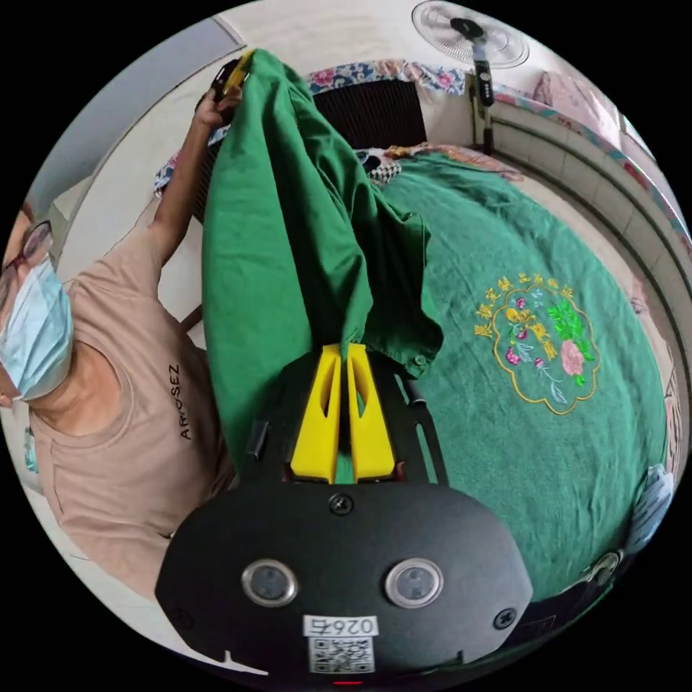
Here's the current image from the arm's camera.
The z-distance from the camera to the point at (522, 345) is 28.7 cm.
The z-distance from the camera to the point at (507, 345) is 30.1 cm.
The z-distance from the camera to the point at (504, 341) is 30.6 cm.
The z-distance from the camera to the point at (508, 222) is 39.8 cm.
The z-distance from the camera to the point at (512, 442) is 24.0 cm.
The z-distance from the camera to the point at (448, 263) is 41.3 cm.
